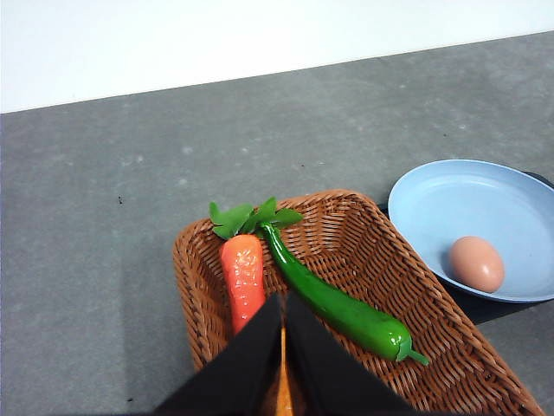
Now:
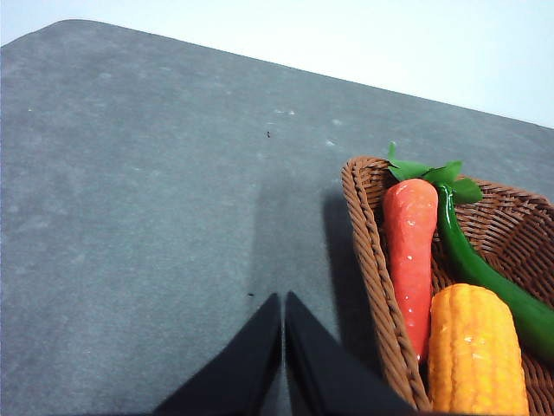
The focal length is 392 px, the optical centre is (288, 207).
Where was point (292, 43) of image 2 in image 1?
[120, 72]
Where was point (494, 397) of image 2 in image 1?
out of view
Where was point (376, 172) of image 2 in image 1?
[207, 233]
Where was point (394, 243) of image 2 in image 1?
[231, 305]
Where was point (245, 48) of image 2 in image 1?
[76, 93]
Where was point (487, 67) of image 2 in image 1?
[314, 24]
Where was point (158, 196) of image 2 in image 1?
[25, 333]
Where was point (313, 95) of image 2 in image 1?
[159, 124]
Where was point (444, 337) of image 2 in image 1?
hidden
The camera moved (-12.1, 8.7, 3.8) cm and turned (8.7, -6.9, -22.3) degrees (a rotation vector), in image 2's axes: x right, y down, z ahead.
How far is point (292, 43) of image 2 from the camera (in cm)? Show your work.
Same point in image 1: (120, 72)
Lens distortion: small
Corrected for the turn = (120, 72) rotated by (-8.7, 6.9, 22.3) degrees = (226, 98)
Parallax in x = 226 − 292 = -66 px
Pixels from centre = 226 − 288 = -62 px
Depth = (focal length × move right − pixels from centre × move ahead) ÷ parallax = (392 × (-12.1) − (-62) × 3.8) ÷ (-66) = (-4743.2 − (-235.6)) ÷ (-66) = -4507.6 ÷ (-66) = 68.3 cm
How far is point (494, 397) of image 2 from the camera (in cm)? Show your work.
Same point in image 1: out of view, so can't triangulate
Estimated depth ≈ 18.4 cm
